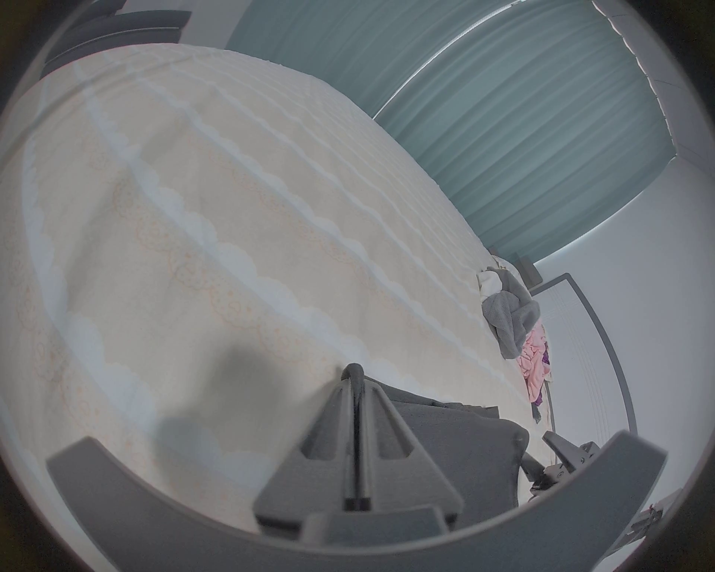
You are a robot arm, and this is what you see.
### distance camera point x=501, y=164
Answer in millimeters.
It's roughly 976 millimeters from the lens.

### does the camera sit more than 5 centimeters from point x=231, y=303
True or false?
true

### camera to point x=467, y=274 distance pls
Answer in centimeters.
38.1 centimeters from the camera.

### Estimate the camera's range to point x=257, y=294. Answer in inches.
I'd say 3.6 inches.

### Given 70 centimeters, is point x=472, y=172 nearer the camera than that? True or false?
false

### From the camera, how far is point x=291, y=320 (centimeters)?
9.8 centimeters.

